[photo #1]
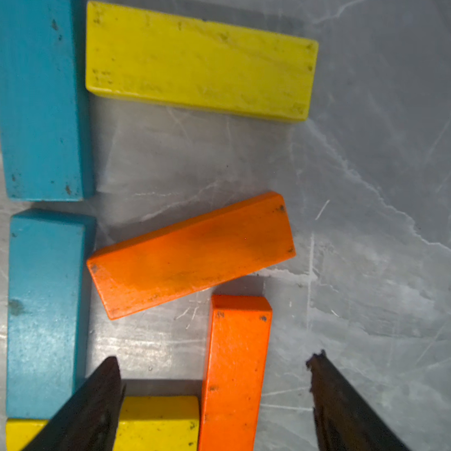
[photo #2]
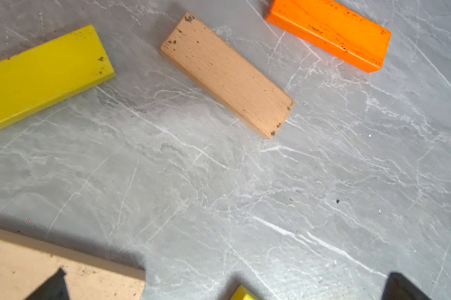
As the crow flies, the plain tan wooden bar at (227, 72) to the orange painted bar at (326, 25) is 7.7cm.
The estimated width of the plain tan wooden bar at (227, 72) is 3.0cm.
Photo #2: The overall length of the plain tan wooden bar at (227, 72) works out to 8.8cm.
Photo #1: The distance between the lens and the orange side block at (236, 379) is 13.9cm.
